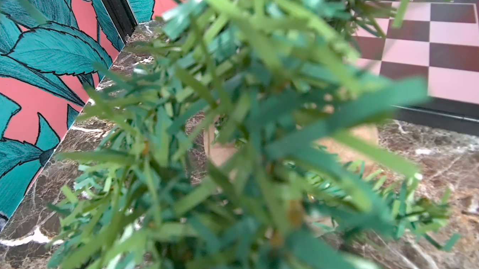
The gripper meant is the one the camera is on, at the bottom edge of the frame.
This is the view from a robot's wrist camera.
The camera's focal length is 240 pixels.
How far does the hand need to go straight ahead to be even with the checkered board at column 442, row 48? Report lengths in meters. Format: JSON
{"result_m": 0.139}

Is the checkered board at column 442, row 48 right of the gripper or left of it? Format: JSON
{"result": "right"}

